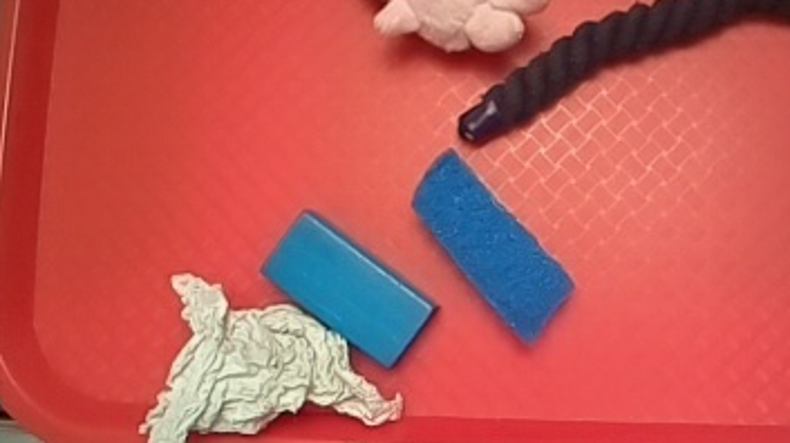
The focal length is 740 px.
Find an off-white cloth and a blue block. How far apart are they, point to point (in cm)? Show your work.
Off-white cloth: at (249, 368), depth ≈ 25.2 cm
Blue block: at (339, 283), depth ≈ 27.1 cm
Gap in the image plane ≈ 3.9 cm
Depth gap = 27.1 − 25.2 = 1.9 cm
Total distance = √(gap in the image plane² + depth gap²) = √(3.9² + 1.9²) = 4.3 cm
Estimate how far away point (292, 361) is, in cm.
26.2
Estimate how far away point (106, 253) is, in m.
0.292
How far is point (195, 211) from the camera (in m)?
0.292
